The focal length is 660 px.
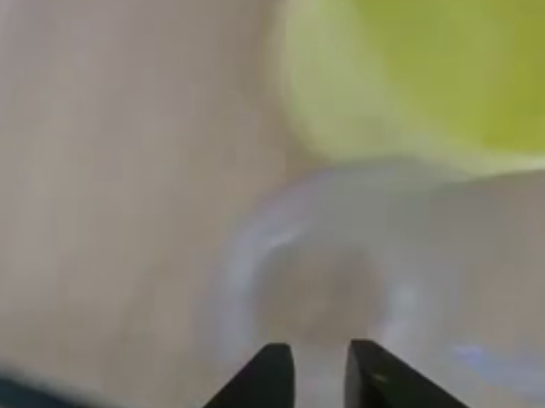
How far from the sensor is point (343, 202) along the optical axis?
0.36 metres

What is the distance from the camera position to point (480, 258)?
1.221 ft

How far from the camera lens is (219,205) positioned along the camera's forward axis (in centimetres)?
35.8

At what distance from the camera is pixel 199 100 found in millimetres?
358

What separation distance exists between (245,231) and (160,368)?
0.09 m

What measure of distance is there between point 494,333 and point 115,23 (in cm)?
26.9

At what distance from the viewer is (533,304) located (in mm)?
375

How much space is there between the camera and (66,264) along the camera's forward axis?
1.141 feet

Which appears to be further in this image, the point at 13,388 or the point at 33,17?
the point at 33,17

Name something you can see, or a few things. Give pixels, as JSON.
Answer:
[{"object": "yellow-green mug", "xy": [511, 21]}, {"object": "small clear glass", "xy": [319, 286]}]

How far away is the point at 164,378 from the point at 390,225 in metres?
0.15

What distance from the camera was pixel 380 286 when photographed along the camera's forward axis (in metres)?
0.37

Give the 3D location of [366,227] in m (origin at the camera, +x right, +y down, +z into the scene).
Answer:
(0.051, 0.014, 0.366)

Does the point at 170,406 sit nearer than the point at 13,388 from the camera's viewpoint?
No

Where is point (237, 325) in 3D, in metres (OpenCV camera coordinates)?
(-0.019, 0.067, 0.356)

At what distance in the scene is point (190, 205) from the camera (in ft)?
1.17

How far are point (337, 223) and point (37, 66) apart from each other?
0.18m
